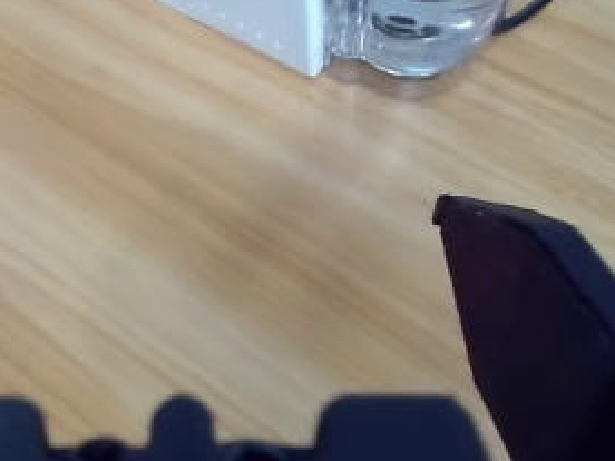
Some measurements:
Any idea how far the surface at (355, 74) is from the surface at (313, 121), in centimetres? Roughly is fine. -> 3 cm
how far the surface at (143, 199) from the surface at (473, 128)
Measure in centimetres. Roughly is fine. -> 18 cm
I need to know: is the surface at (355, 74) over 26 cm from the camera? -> yes
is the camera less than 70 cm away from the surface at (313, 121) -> yes
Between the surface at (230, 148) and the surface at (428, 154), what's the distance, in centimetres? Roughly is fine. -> 10 cm
